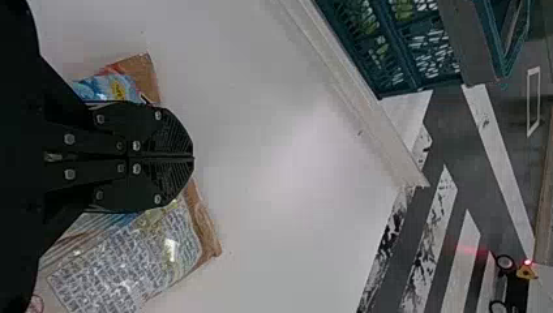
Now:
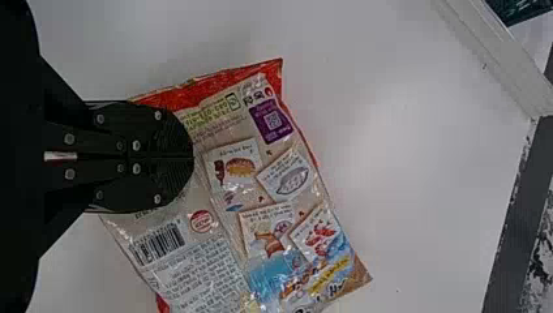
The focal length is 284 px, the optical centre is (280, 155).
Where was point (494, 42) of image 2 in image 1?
[369, 113]
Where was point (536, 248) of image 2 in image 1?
[412, 273]
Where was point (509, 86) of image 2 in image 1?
[382, 156]
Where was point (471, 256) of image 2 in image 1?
out of view
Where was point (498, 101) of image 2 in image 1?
[371, 170]
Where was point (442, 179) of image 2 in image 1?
[298, 259]
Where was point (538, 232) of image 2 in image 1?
[414, 260]
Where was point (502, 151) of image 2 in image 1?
[369, 222]
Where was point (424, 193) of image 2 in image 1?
[273, 278]
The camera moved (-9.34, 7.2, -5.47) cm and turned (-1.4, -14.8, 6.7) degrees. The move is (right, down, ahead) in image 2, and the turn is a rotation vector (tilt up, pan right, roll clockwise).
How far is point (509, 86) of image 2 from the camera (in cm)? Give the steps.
In image 1: (382, 156)
Lens distortion: small
Corrected for the turn = (382, 156) rotated by (1.4, 14.8, -6.7) degrees = (474, 130)
Shift in y = 130 - 86 = 44 px
Pixels from centre = 130 - 155 = -25 px
Depth = (focal length * move down - pixels from centre * move ahead) / shift = (284 * 7.2 - (-25) * (-5.47)) / 44 = (2044.8 - 136.75) / 44 = 1908.05 / 44 = 43.4 cm
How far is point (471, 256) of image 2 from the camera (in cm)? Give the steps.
In image 1: out of view, so can't triangulate
Estimated depth ~ 38.1 cm
